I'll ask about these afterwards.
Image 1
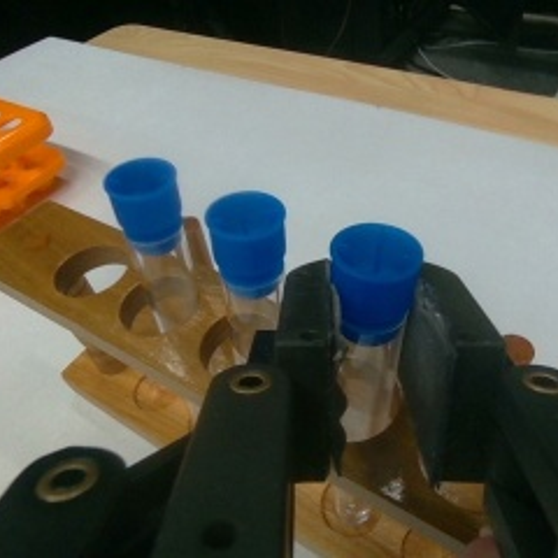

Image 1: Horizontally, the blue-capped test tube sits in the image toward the left.
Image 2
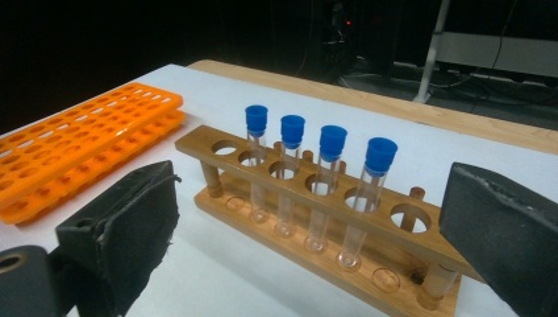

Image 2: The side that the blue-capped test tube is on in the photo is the right.
